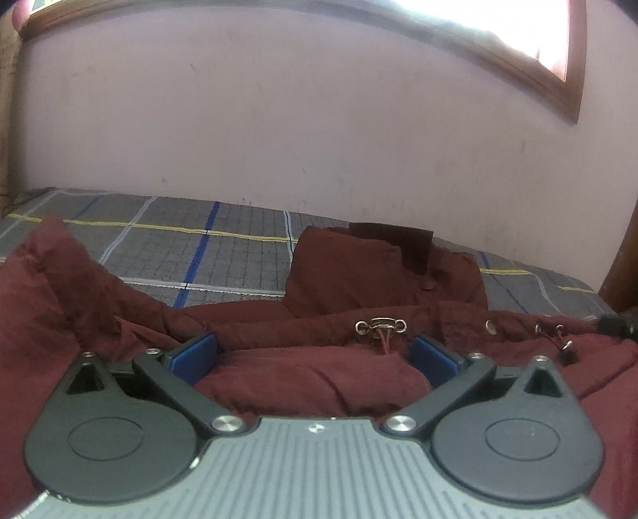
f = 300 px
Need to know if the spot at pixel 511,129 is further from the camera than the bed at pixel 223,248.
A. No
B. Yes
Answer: B. Yes
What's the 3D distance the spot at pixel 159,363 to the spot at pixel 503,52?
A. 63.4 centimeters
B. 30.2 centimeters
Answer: A. 63.4 centimeters
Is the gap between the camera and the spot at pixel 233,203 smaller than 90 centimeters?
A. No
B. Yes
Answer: B. Yes
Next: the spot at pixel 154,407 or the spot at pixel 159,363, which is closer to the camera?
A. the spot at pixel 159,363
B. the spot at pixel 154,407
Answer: B. the spot at pixel 154,407
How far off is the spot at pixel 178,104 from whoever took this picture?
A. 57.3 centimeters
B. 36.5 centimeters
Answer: B. 36.5 centimeters
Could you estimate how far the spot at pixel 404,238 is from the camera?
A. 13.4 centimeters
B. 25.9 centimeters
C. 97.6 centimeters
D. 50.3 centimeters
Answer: B. 25.9 centimeters
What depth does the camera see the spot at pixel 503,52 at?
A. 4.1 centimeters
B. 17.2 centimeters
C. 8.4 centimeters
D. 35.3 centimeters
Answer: D. 35.3 centimeters
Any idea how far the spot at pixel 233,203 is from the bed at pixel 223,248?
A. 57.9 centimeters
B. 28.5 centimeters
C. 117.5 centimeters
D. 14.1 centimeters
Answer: D. 14.1 centimeters
